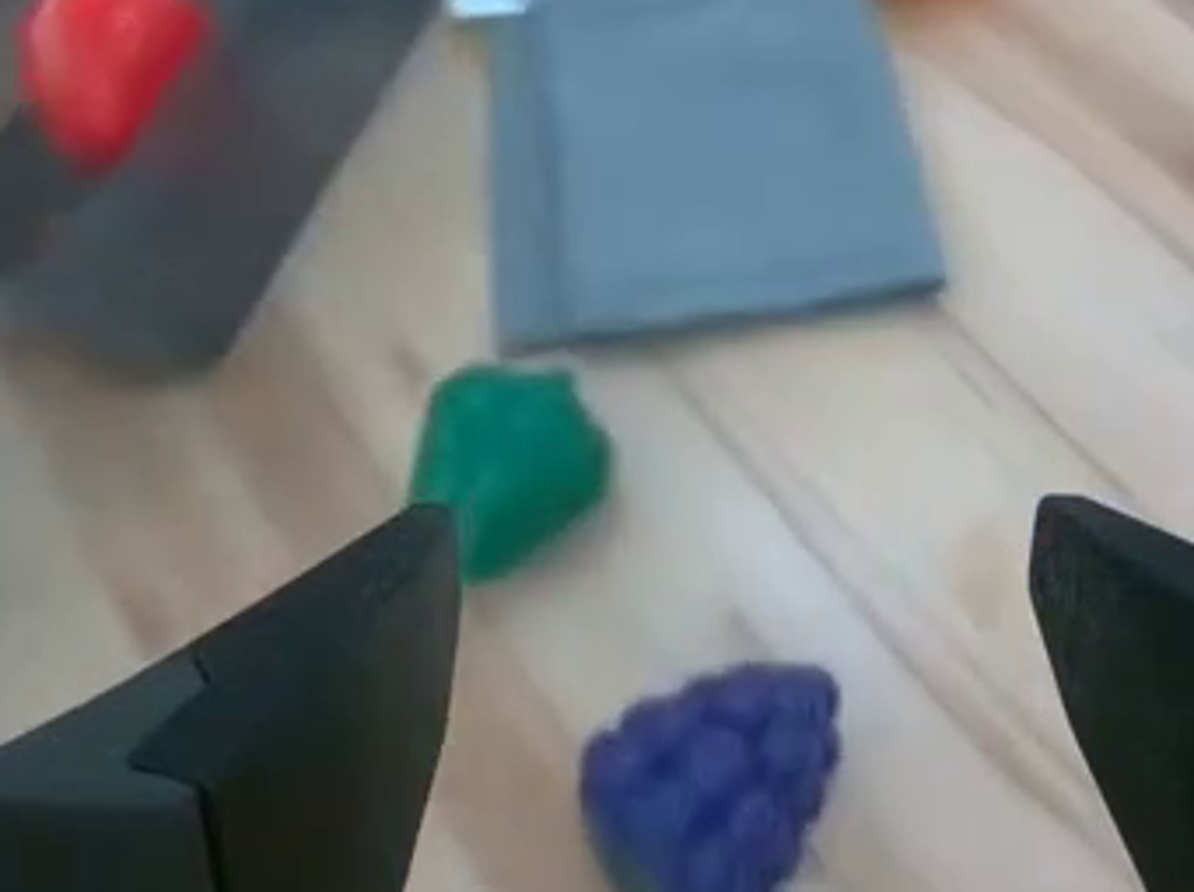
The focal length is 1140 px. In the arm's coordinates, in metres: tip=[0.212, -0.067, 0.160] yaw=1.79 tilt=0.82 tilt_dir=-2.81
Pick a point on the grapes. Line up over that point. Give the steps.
Grapes: at (712, 785)
Where the gripper would land: (774, 732)
Error right in the image ≈ -0.013 m
Error up in the image ≈ -0.011 m
Image right, in the arm's axes = (cos(yaw), sin(yaw)) = (cos(1.79), sin(1.79)) = (-0.217, 0.976)
Image up, in the arm's axes = (-sin(yaw), cos(yaw)) = (-0.976, -0.217)
Move = error right × image right + error up × image up = -0.013 × (-0.217, 0.976) + (-0.011) × (-0.976, -0.217) = (0.014, -0.010) m
Goal = tip + move = (0.212, -0.067) + (0.014, -0.010) = (0.226, -0.077) m
Distance to move = √(0.014² + (-0.010)²) = 0.017 m
Lined up before the move (within 0.02 m)? 0.017 < 0.02, so yes
